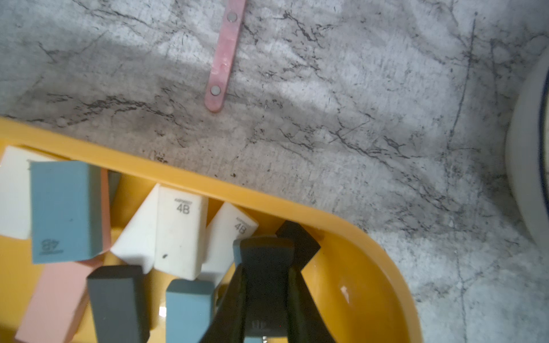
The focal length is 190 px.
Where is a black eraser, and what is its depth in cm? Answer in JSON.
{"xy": [292, 231], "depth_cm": 11.6}
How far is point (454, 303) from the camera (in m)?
0.140
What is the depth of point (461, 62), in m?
0.150
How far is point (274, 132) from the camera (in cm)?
13.4
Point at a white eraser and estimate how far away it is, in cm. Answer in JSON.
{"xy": [181, 207], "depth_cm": 9.5}
